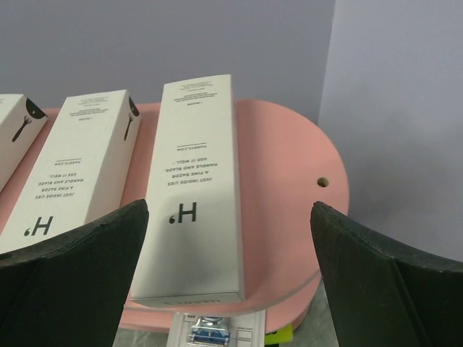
Prompt: Would you mind estimating how wide the end white box is (centimetres)?
Response: Around 5.6 cm, I'd say.

Prompt: Depth to the end white box, please. Use centimetres.
Response: That's 17.1 cm.

